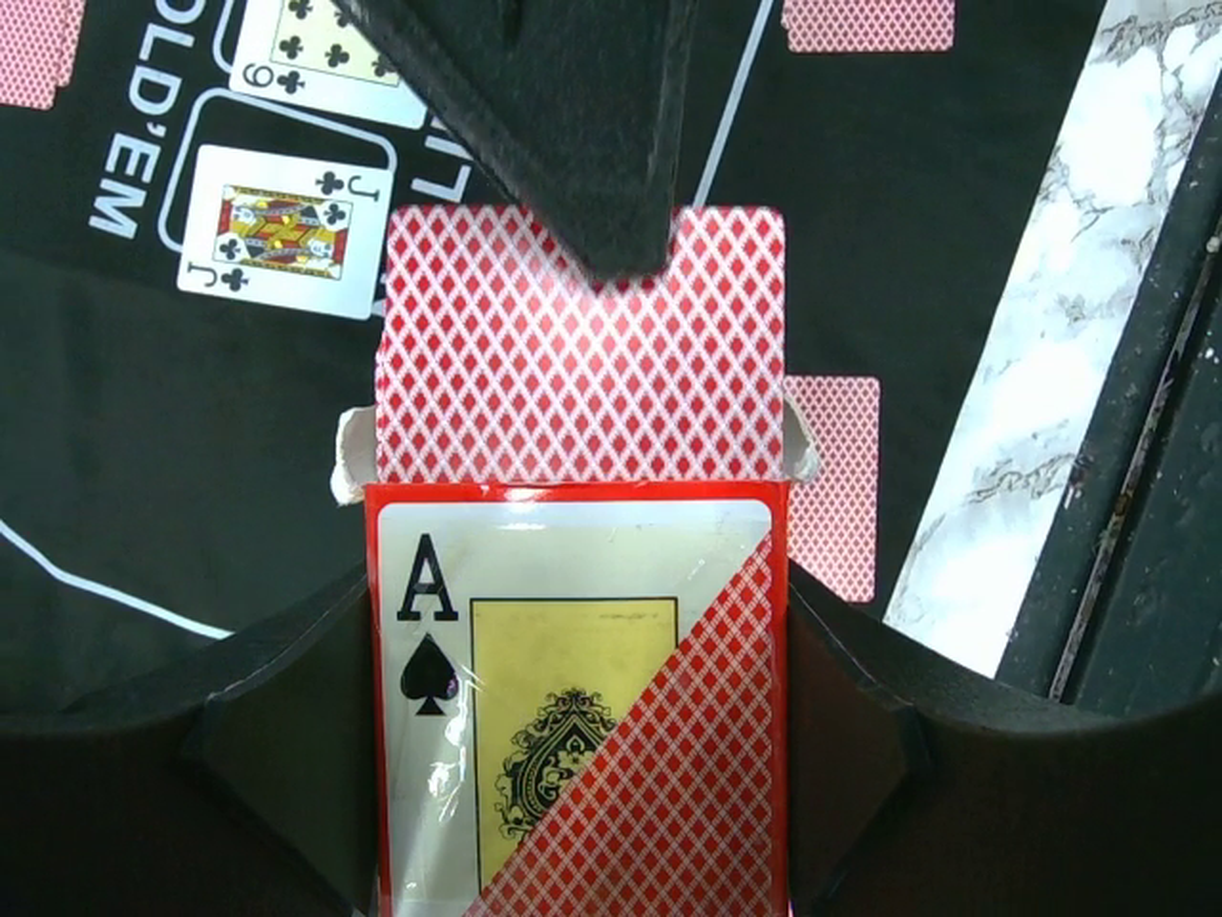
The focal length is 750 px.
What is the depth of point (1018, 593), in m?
0.29
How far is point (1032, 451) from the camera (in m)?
0.29
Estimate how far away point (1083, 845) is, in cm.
4.7
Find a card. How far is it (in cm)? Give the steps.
Location: (287, 230)
Endpoints: (273, 305), (296, 160)
Apparent span = √((296 - 273)² + (305 - 160)²) = 147 px
True span ≈ 6.2 cm
Distance = focal length × true span / apparent span = 750 × 6.2 / 147 = 31.6 cm
